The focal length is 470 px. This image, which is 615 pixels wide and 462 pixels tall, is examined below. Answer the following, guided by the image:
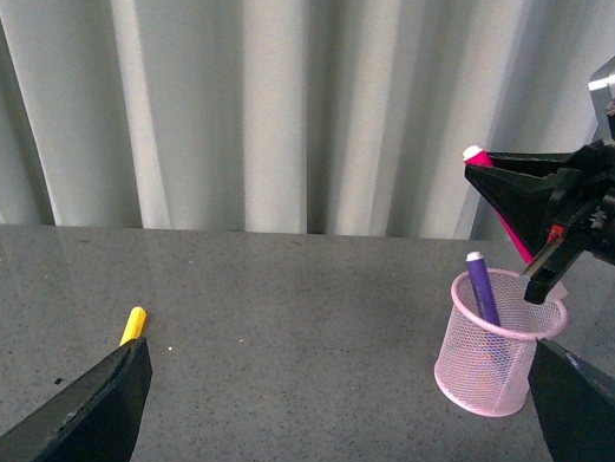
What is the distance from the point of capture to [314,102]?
608 mm

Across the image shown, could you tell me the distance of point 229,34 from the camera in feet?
1.868

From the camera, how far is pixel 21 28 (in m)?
0.517

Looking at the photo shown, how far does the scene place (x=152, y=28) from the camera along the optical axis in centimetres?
53.1

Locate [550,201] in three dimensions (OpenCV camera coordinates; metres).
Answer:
(0.132, -0.016, 0.260)

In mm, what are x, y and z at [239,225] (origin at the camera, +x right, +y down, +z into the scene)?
(-101, -8, 694)

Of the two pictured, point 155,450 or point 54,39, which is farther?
point 54,39

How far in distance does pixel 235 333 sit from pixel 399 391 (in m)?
0.170

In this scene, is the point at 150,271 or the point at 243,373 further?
the point at 150,271

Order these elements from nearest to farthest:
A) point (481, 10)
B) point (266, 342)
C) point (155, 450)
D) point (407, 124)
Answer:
1. point (155, 450)
2. point (266, 342)
3. point (481, 10)
4. point (407, 124)

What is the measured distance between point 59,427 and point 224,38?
1.870 feet

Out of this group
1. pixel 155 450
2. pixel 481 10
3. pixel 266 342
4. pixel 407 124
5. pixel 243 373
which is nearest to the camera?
pixel 155 450

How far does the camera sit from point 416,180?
67.3cm

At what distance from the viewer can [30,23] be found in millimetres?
520

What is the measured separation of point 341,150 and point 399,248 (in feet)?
0.514

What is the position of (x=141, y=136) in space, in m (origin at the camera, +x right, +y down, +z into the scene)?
(-0.210, -0.119, 0.594)

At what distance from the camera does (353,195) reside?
0.645 metres

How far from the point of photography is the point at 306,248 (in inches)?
25.23

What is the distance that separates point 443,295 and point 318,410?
23.5 cm

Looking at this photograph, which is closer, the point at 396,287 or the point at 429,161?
the point at 396,287

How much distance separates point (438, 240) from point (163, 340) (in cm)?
41.3

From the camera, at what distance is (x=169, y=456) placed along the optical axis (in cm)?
34.4

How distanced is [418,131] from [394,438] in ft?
1.337
